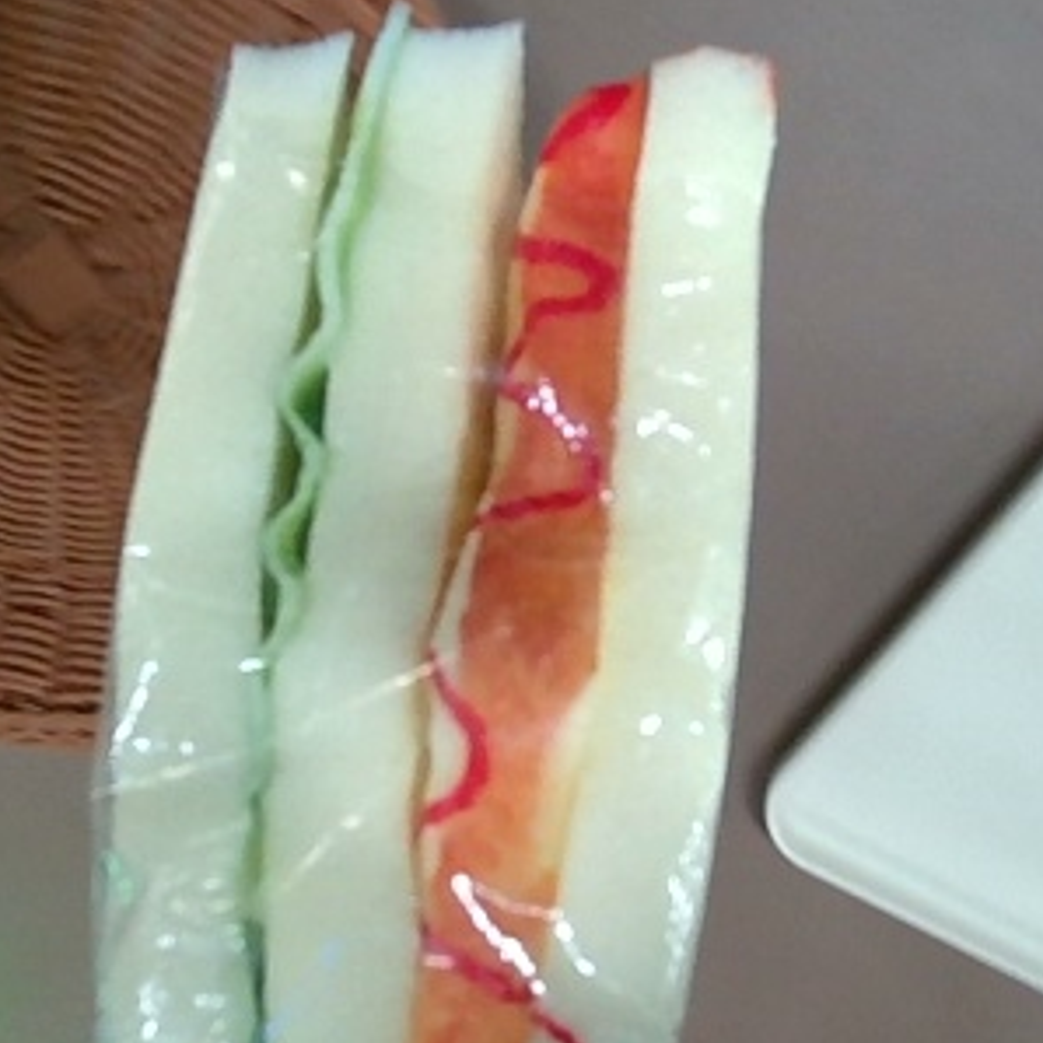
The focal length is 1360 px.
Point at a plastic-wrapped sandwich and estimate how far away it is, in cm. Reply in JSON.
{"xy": [442, 512], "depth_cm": 11.1}
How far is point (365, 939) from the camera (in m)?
0.11
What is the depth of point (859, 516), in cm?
46.9
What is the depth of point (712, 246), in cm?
11.5
